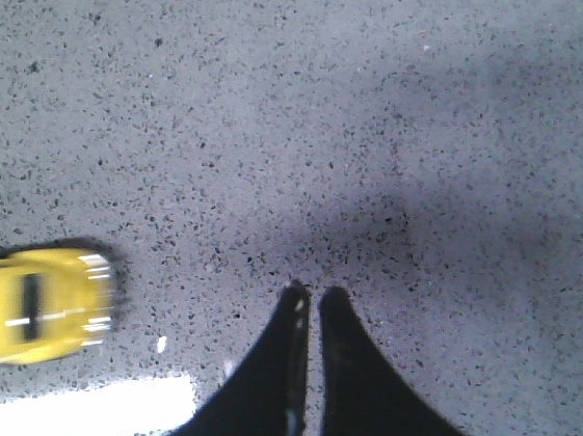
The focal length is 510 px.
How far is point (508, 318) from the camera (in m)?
0.255
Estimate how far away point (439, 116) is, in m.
0.269
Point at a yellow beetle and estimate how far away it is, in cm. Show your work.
Position in the image: (44, 300)
Edges: (39, 249), (46, 359)
Apparent size = √((46 − 39)² + (359 − 249)²) = 110 px
Actual size ≈ 4.5 cm
Depth = focal length × actual size ÷ apparent size = 510 × 4.5 ÷ 110 = 20.9 cm
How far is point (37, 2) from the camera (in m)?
0.257
